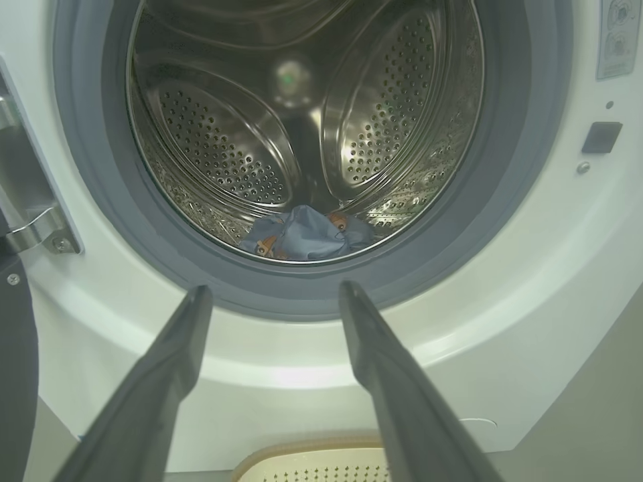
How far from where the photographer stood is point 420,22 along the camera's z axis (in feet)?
1.479

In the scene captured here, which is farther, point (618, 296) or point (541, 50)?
point (618, 296)

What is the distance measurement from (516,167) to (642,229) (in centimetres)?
12.0

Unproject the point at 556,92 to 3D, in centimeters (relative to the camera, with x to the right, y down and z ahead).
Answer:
(14.2, -9.0, 21.0)

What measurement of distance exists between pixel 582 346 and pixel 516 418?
141 millimetres

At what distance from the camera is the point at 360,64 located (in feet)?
1.536

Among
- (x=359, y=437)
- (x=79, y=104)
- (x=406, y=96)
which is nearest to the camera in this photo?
(x=79, y=104)

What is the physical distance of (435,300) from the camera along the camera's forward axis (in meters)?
0.309

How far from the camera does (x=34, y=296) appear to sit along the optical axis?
0.226 meters

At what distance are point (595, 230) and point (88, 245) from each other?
38.0cm

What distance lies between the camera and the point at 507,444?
1.568ft

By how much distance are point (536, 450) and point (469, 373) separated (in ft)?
0.854

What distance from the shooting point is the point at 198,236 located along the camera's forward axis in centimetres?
29.5

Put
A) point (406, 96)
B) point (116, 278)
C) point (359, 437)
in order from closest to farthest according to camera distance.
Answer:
point (116, 278) → point (359, 437) → point (406, 96)

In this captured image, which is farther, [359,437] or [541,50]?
[359,437]

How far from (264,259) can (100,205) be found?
0.163 meters

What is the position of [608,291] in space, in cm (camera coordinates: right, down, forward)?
(24.4, 4.3, 30.4)

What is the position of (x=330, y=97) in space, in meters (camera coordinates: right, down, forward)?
(0.013, -0.211, 0.485)

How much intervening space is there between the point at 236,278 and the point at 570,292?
28.3 cm

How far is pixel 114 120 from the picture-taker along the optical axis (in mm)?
190

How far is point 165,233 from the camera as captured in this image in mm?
242

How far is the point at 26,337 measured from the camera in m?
0.186

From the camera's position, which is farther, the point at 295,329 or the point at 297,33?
the point at 297,33
